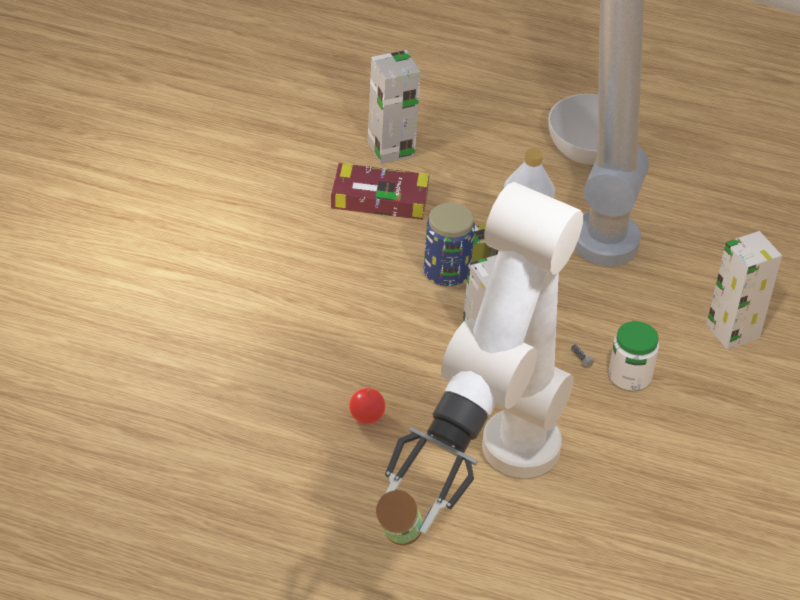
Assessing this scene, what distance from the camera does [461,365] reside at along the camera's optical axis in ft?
8.724

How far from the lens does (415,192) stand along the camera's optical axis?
135.19 inches

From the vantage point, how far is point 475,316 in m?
3.161

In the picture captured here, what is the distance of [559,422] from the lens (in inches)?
121.87

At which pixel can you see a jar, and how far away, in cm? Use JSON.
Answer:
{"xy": [634, 355], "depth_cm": 309.4}

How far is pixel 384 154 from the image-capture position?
3530 millimetres

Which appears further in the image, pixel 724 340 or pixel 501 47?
pixel 501 47

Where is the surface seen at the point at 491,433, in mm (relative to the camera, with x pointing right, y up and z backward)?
(151, -220, -3024)

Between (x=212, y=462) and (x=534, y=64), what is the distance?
1242mm

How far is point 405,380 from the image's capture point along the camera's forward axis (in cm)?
314.6

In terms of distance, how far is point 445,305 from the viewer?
328.0 centimetres

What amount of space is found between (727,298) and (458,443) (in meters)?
0.761

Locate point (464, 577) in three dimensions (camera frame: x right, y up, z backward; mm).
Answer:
(100, -432, -2857)

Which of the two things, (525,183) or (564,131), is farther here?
(564,131)

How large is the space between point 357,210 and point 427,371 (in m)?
0.422

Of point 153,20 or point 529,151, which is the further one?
point 153,20

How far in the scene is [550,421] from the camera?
2.927 meters

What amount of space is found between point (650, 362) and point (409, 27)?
1091 millimetres
